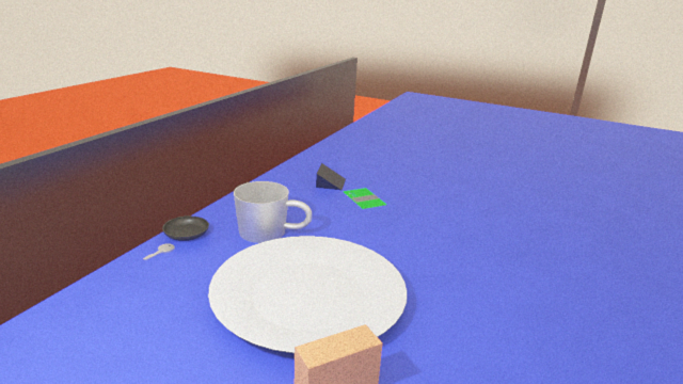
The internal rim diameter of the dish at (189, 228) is 6.9 cm.
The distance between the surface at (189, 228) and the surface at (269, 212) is 15.0 cm.
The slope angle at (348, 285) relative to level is 0 deg.
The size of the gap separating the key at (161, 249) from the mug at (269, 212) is 10.3 cm.
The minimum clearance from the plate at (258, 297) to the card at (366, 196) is 16.0 cm.
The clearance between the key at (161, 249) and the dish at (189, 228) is 0.8 cm.
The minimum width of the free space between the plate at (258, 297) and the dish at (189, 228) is 9.3 cm.
